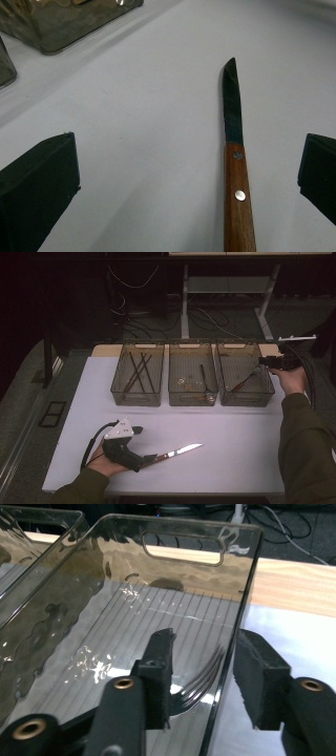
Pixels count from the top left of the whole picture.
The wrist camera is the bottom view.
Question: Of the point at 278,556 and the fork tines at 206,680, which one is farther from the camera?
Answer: the point at 278,556

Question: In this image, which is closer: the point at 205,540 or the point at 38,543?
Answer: the point at 205,540

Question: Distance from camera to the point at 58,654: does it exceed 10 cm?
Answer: yep

